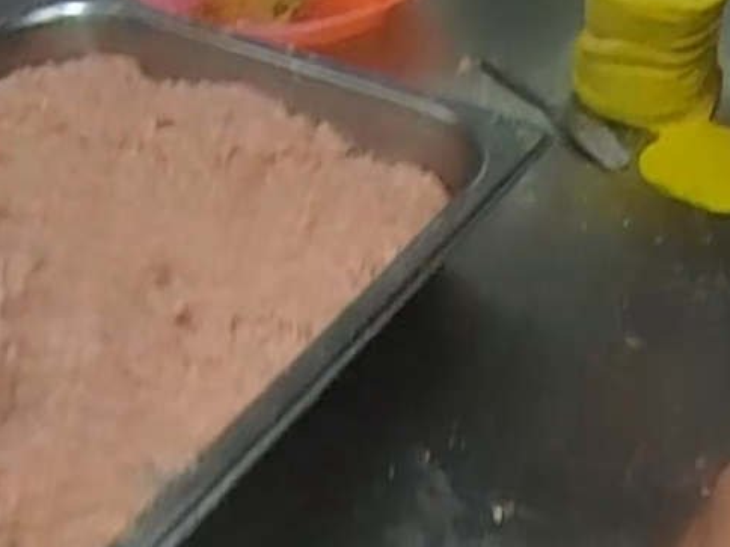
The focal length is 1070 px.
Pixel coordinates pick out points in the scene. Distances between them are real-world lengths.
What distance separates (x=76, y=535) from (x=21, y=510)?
0.072 feet

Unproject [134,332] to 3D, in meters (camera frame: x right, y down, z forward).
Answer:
(-0.092, 0.023, 0.430)

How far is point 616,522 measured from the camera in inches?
16.13

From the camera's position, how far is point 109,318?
428 millimetres

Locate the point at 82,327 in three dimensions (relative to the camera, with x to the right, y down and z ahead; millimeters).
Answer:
(-111, 21, 420)

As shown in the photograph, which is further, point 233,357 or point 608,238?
point 608,238

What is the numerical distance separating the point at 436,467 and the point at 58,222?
20.7 centimetres

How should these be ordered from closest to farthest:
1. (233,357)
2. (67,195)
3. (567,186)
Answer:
(233,357), (67,195), (567,186)

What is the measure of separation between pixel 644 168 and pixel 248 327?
9.94 inches

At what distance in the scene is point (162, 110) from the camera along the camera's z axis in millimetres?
558

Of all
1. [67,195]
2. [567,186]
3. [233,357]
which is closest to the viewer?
[233,357]

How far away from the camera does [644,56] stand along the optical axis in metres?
0.588

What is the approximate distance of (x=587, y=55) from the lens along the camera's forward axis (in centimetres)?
59.3

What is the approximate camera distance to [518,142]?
0.493 meters

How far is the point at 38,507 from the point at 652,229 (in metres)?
0.322

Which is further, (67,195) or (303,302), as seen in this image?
(67,195)

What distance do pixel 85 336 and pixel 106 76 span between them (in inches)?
8.49

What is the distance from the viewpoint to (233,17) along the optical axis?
70.3cm

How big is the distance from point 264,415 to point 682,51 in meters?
0.347

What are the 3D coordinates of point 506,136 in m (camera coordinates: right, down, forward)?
(0.065, -0.064, 0.494)

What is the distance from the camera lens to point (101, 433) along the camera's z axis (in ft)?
1.368

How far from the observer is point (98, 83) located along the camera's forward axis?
0.580 meters
